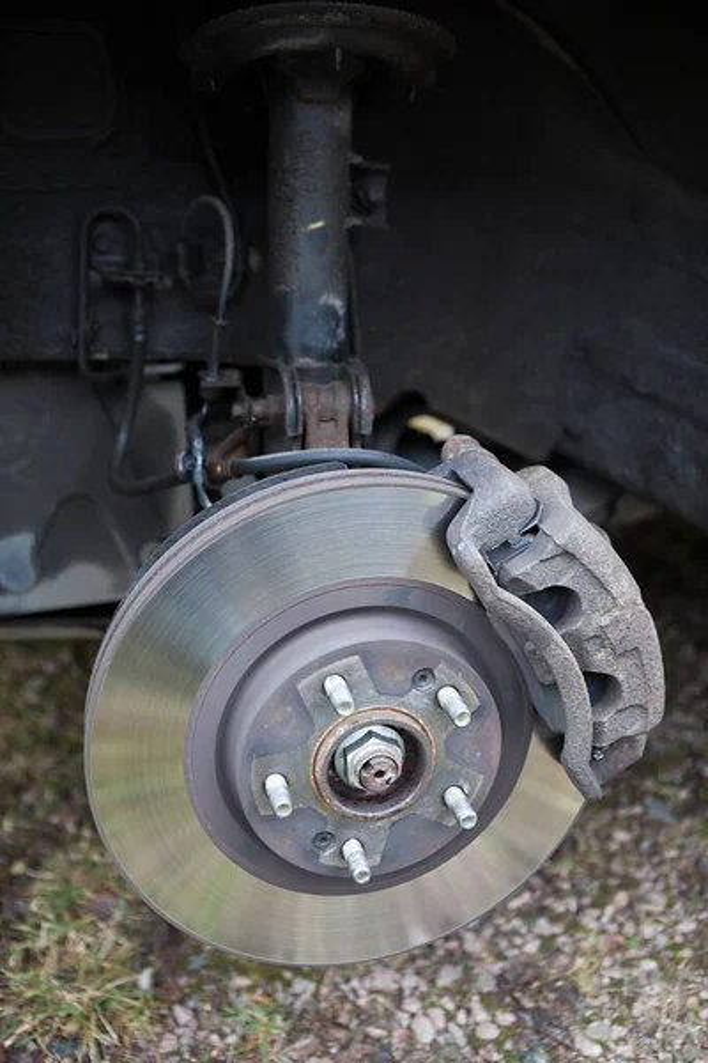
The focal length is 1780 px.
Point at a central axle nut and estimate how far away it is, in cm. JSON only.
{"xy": [370, 759], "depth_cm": 101.7}
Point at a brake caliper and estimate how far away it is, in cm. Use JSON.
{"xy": [560, 610], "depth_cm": 104.1}
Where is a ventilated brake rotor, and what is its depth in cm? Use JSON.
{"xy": [317, 727], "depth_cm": 102.4}
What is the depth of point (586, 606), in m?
1.02
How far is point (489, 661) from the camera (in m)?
1.07
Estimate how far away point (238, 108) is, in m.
1.25
